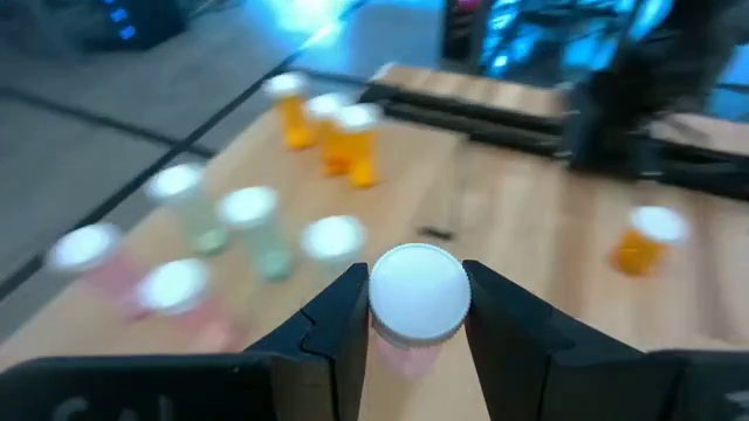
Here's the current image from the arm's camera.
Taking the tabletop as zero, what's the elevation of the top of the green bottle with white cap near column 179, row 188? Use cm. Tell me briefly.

It reaches 20.9 centimeters.

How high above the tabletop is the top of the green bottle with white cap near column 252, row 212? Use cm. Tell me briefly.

It reaches 20.8 centimeters.

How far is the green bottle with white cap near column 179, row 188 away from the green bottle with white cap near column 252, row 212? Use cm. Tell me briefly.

~5.1 centimeters

